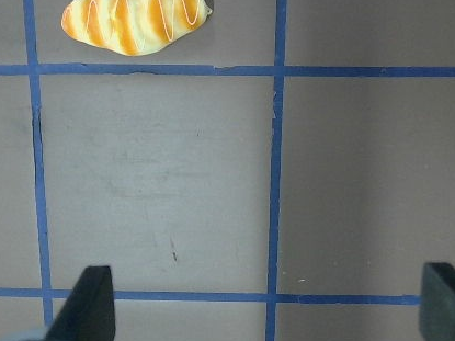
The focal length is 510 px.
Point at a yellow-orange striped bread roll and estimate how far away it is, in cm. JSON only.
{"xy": [132, 21], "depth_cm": 45.4}
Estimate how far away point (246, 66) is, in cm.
49.6
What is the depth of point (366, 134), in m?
0.507
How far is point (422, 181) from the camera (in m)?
0.515
